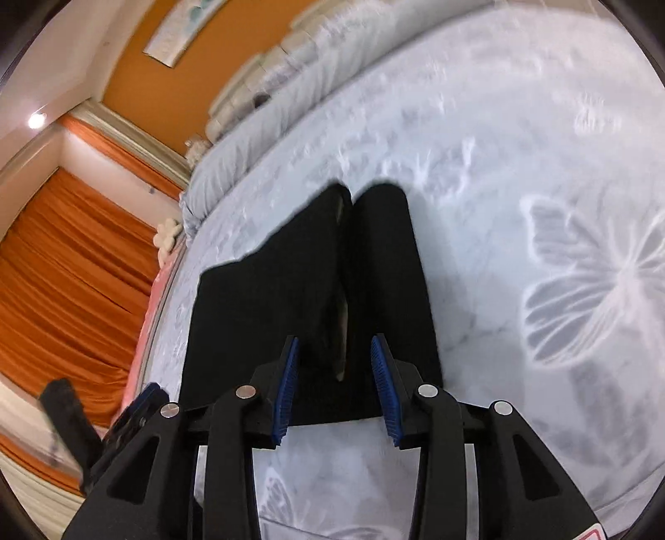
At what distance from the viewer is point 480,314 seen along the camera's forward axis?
13.3 centimetres

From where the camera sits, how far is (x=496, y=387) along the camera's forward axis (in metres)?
0.106

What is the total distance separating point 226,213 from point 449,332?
862 mm

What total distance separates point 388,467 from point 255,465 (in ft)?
0.474

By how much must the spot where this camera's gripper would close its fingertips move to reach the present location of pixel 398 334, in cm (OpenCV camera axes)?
(3.7, -0.4, 1.7)

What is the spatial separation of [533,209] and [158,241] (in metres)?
2.860

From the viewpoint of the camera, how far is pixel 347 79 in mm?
671

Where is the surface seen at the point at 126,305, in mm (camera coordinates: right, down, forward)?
(-1913, 242, 1782)

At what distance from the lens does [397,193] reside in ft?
0.678

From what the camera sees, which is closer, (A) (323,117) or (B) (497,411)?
(B) (497,411)

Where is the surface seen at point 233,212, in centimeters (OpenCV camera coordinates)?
(-31.2, -20.7, 73.9)

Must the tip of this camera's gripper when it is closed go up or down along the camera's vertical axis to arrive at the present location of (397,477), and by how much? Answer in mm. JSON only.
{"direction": "down", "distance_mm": 78}

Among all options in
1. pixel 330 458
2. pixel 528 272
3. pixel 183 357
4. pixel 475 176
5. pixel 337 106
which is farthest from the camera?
pixel 337 106

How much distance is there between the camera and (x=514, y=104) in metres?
0.169

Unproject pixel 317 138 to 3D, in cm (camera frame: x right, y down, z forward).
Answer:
(-3.7, -31.9, 51.9)

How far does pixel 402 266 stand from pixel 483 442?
4.94 inches

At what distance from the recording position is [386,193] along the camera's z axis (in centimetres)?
20.8

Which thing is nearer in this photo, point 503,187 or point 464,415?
point 464,415

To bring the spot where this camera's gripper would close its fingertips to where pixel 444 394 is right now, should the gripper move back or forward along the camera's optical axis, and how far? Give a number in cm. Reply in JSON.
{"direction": "back", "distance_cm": 5.8}

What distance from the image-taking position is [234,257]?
0.508 meters

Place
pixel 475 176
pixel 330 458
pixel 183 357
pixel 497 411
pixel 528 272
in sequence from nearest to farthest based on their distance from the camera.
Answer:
pixel 497 411 < pixel 528 272 < pixel 330 458 < pixel 475 176 < pixel 183 357

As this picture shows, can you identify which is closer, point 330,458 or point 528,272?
point 528,272

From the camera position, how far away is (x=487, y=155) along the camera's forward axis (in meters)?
0.175

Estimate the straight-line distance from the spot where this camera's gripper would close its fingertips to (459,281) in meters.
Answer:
0.090

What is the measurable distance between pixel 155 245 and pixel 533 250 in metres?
2.918

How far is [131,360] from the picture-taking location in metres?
1.641

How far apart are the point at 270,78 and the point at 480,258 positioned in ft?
4.941
